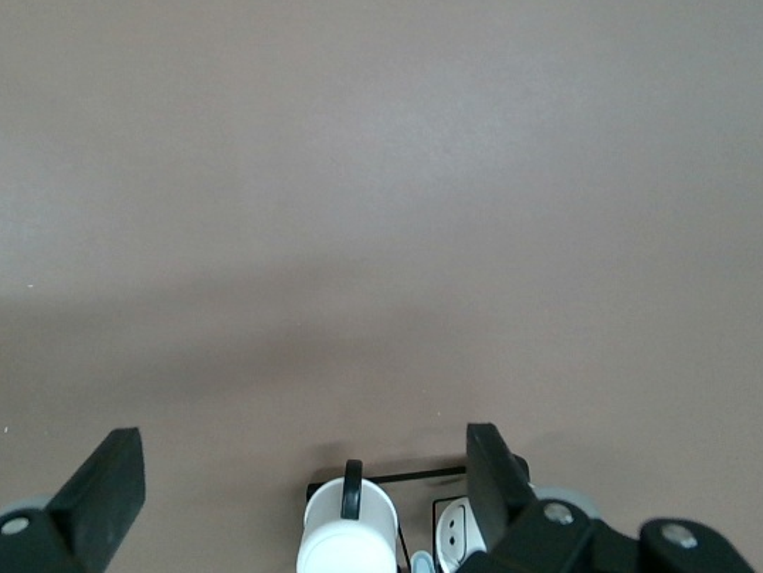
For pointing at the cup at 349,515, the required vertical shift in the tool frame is down.
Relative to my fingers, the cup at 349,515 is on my right.
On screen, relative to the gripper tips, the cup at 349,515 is lower.
